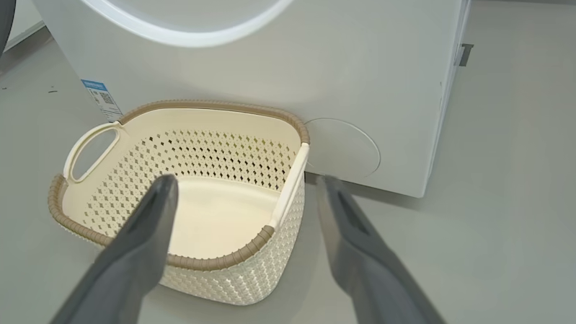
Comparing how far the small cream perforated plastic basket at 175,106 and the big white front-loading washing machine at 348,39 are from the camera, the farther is the small cream perforated plastic basket.
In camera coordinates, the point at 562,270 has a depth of 36.5 centimeters.
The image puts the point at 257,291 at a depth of 33.1 centimeters.
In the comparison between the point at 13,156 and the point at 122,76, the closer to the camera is the point at 122,76.
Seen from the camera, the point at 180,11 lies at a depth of 37.0 centimeters.
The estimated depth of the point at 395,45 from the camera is 29.2 centimeters.
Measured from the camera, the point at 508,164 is 45.9 centimeters away.
